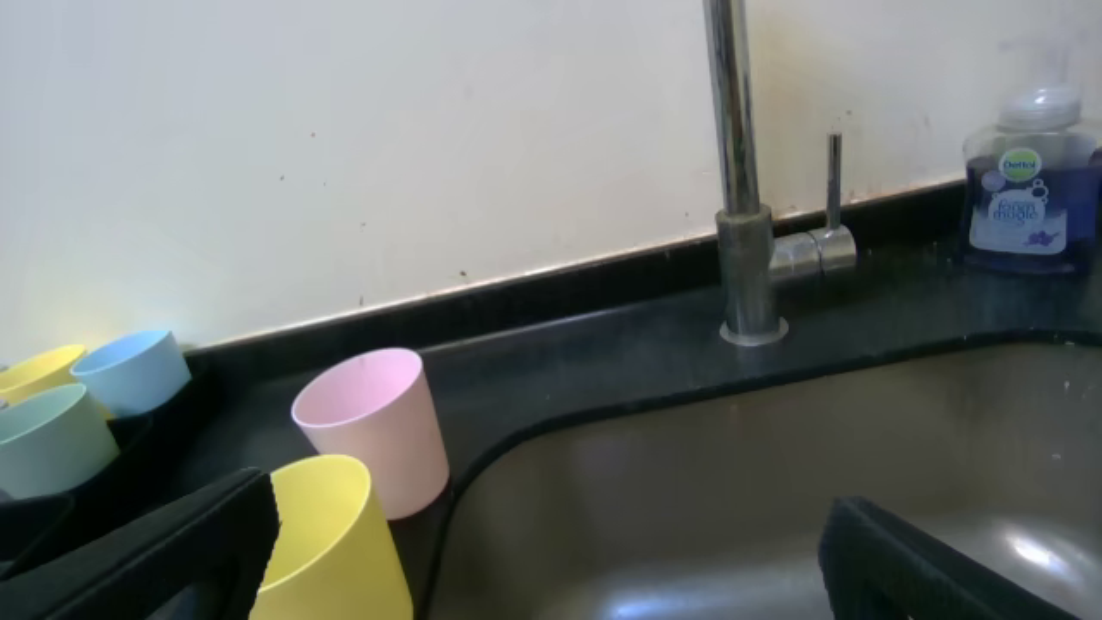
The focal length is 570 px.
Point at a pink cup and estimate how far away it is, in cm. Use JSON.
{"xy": [365, 431], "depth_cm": 31.3}
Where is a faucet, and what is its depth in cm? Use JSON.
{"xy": [763, 260], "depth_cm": 40.4}
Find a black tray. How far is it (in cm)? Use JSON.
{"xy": [59, 522], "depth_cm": 35.8}
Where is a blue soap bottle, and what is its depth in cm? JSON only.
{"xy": [1030, 155], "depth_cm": 41.8}
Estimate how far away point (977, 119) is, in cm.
47.5
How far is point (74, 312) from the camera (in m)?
0.540
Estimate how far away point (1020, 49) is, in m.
0.452
